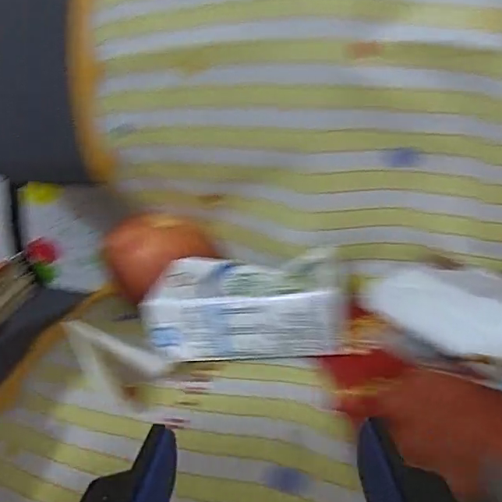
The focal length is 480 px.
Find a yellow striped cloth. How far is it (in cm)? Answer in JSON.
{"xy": [422, 106], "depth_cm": 24.7}
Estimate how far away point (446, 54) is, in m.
0.225
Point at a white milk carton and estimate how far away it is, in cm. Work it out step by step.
Location: (242, 316)
Opposite edges: (140, 313), (347, 302)
Size in pixels = √((347 − 140)² + (313 − 302)²) = 207 px
Real size ≈ 11.8 cm
Depth = focal length × real size / size in pixels = 480 × 11.8 / 207 = 27.4 cm
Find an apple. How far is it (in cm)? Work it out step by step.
Location: (157, 254)
Opposite edges: (108, 275), (196, 223)
Size in pixels = √((196 − 108)² + (275 − 223)²) = 102 px
Real size ≈ 7.4 cm
Depth = focal length × real size / size in pixels = 480 × 7.4 / 102 = 34.8 cm
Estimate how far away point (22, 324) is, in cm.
35.0
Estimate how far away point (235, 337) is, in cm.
26.8
